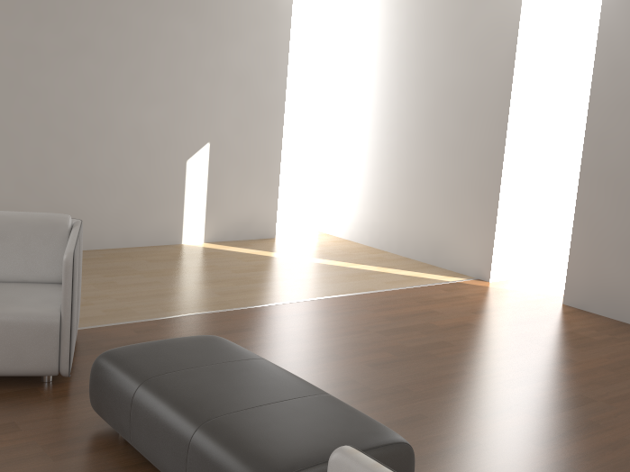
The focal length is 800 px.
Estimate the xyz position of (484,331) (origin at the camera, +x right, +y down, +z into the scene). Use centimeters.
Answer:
(111, 62, 533)

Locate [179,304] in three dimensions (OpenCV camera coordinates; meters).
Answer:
(-0.90, 0.46, 5.32)

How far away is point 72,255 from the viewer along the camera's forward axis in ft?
12.0

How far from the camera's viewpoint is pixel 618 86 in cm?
577

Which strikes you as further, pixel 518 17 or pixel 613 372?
pixel 518 17

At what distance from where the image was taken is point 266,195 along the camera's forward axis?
305 inches

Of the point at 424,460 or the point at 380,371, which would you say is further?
the point at 380,371

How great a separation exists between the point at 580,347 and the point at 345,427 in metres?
2.85

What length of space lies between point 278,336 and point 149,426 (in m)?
1.94

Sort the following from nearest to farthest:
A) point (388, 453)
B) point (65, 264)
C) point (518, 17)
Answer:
point (388, 453) → point (65, 264) → point (518, 17)

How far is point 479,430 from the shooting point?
3.73 m

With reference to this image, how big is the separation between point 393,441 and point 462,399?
1.42 metres

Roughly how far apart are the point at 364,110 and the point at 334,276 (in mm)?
2076

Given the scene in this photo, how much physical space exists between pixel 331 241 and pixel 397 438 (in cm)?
523

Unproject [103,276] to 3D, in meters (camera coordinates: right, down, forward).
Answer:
(-1.57, 0.30, 5.86)

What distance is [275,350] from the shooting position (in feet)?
15.0

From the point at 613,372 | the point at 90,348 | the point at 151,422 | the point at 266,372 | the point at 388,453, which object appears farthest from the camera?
the point at 613,372

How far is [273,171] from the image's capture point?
7.75 metres

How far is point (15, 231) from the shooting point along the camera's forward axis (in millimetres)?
4159

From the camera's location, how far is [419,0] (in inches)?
284

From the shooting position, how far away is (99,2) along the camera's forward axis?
250 inches

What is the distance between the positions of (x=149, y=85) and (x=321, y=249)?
7.20 ft

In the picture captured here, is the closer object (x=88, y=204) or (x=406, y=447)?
(x=406, y=447)
